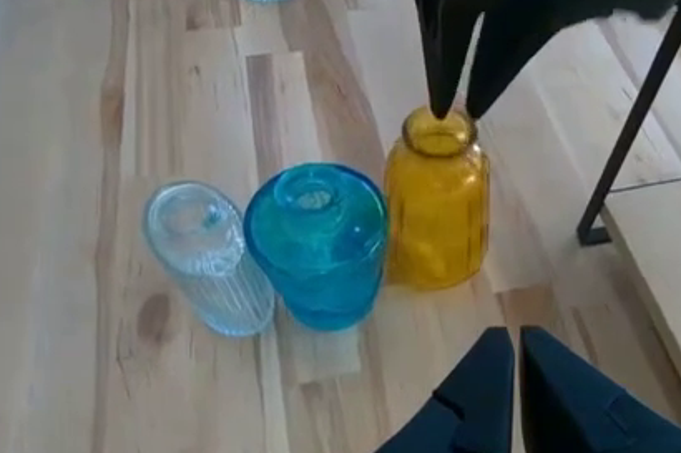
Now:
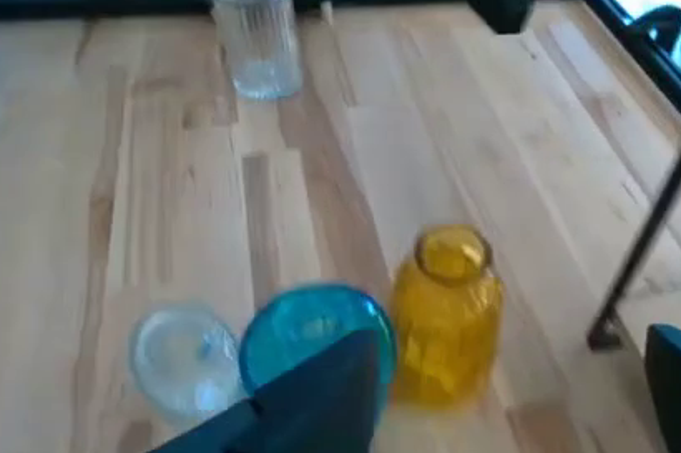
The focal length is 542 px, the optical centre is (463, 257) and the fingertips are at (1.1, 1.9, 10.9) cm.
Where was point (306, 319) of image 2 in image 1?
[305, 190]
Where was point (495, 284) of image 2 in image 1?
[482, 162]
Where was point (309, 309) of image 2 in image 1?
[309, 182]
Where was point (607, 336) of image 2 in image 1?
[596, 230]
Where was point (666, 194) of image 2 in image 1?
[655, 79]
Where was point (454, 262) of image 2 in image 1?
[442, 139]
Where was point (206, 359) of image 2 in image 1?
[214, 227]
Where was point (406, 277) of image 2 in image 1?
[396, 156]
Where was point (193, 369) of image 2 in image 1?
[202, 236]
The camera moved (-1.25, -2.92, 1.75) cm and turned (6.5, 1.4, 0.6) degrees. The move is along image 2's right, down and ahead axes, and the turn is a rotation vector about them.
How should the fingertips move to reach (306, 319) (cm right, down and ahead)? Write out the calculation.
In image 1: (305, 190)
Lens distortion: small
With the camera's turn undone = (305, 190) rotated by (-6.5, -1.4, -0.6) degrees = (291, 253)
Shift in y = 253 − 319 = -66 px
Pixels from centre = 253 − 257 = -4 px
Depth = (focal length × move down − pixels from centre × move ahead) ÷ shift = (542 × (-2.92) − (-4) × 1.75) ÷ (-66) = (-1582.64 − (-7)) ÷ (-66) = -1575.64 ÷ (-66) = 23.9 cm
Right of the camera = (x − centre x) × depth ÷ focal length = (306 − 463) × 23.9 ÷ 542 = -6.9 cm
Down from the camera = (y − centre y) × depth ÷ focal length = (319 − 257) × 23.9 ÷ 542 = 2.7 cm
From the fingertips = (right, down, depth) − fingertips = (-6.9, 2.7, 23.9) − (1.1, 1.9, 10.9) = (-8.0, 0.8, 13.0) cm
Is that point where the fingertips would close? no
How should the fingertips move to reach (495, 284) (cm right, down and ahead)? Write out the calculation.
In image 1: (482, 162)
Lens distortion: small
With the camera's turn undone = (482, 162) rotated by (-6.5, -1.4, -0.6) degrees = (468, 224)
Shift in y = 224 − 284 = -60 px
Pixels from centre = 224 − 257 = -33 px
Depth = (focal length × move down − pixels from centre × move ahead) ÷ shift = (542 × (-2.92) − (-33) × 1.75) ÷ (-60) = (-1582.64 − (-57.75)) ÷ (-60) = -1524.89 ÷ (-60) = 25.4 cm
Right of the camera = (x − centre x) × depth ÷ focal length = (495 − 463) × 25.4 ÷ 542 = 1.5 cm
Down from the camera = (y − centre y) × depth ÷ focal length = (284 − 257) × 25.4 ÷ 542 = 1.3 cm
From the fingertips = (right, down, depth) − fingertips = (1.5, 1.3, 25.4) − (1.1, 1.9, 10.9) = (0.4, -0.6, 14.5) cm
Is that point where the fingertips would close? no
